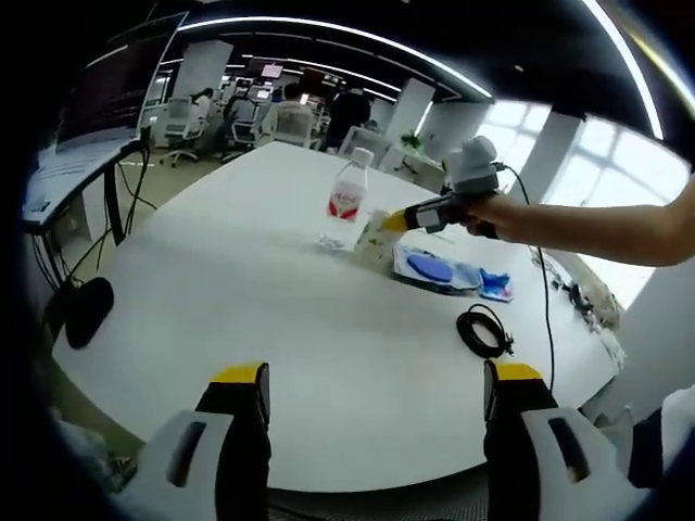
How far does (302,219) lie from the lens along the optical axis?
0.441m

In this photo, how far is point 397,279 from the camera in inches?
15.83

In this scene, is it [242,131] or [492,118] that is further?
[492,118]

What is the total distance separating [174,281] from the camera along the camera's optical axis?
21.3 centimetres

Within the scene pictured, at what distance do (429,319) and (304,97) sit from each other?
133.92 inches

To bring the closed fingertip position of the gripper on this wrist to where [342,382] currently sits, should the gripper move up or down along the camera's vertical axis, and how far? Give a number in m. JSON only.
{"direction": "down", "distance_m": 0.070}

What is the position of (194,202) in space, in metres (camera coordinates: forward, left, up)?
(0.349, 0.351, 0.130)

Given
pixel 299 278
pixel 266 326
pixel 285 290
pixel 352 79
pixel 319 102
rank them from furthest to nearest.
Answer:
pixel 352 79 → pixel 319 102 → pixel 299 278 → pixel 285 290 → pixel 266 326

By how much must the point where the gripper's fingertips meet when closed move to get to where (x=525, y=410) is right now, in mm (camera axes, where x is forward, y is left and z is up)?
(-66, -60, -3)

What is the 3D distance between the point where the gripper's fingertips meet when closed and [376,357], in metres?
0.146

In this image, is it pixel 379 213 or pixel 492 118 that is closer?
pixel 379 213

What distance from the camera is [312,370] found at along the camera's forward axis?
21.5cm

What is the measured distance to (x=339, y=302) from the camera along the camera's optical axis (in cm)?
30.8

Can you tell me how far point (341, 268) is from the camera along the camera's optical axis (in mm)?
367

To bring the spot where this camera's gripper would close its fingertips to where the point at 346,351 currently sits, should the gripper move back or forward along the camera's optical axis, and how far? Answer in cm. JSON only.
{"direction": "forward", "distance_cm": 12.7}

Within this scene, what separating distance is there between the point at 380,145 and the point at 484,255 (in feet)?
5.240

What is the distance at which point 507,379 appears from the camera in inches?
3.18

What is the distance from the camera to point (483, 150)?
0.232 meters

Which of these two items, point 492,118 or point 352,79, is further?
point 352,79

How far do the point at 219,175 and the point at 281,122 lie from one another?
84.36 inches

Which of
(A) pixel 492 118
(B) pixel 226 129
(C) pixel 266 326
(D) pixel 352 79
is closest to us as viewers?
(C) pixel 266 326

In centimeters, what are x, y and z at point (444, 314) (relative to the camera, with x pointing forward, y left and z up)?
(37.3, -12.8, -8.0)

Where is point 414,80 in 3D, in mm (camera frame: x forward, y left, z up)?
(4226, -1099, 4616)

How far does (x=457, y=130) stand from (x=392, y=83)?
2184mm

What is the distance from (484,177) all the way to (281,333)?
31.0 cm

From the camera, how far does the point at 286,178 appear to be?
0.588 metres

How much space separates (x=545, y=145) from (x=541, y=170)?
16.21 inches
